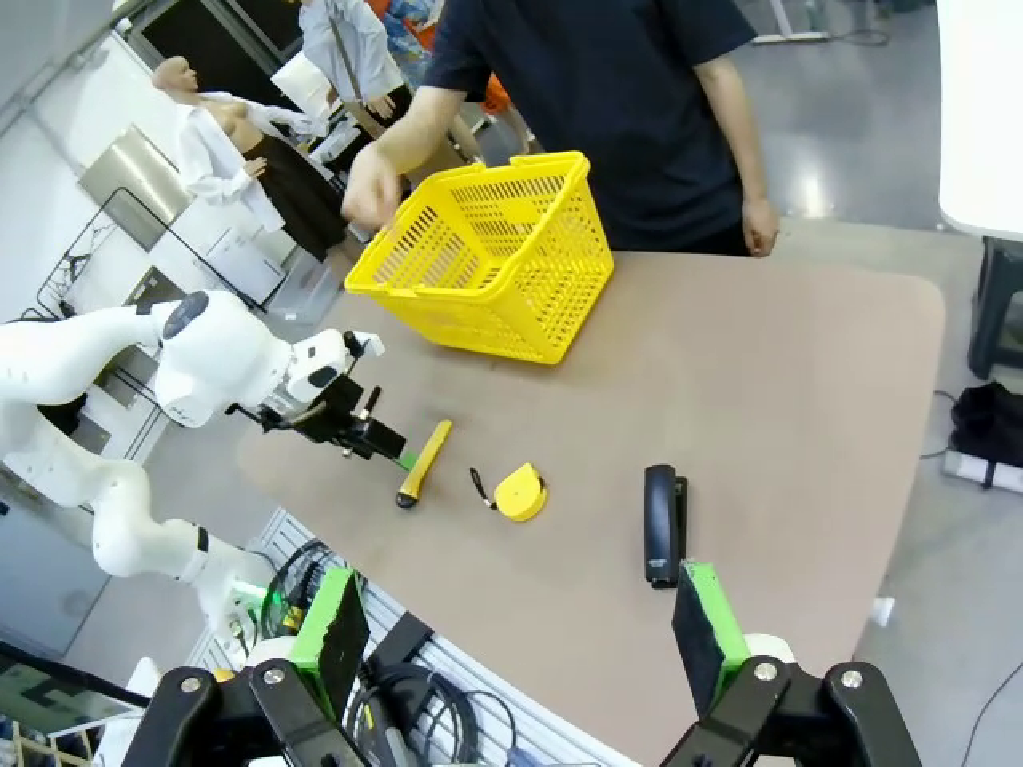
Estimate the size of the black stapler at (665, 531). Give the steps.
Actual size ≈ 11.9 cm
Edges: (665, 465), (665, 588)
Size in the image = 588 − 465 = 123 px
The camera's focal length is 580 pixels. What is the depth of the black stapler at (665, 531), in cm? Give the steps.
Distance = focal length × actual size / size in the image = 580 × 11.9 / 123 = 56.1 cm
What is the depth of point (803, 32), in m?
2.57
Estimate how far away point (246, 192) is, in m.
2.15
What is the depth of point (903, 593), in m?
1.12
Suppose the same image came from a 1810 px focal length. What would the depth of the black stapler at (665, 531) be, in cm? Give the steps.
Distance = focal length × actual size / size in the image = 1810 × 11.9 / 123 = 175.1 cm
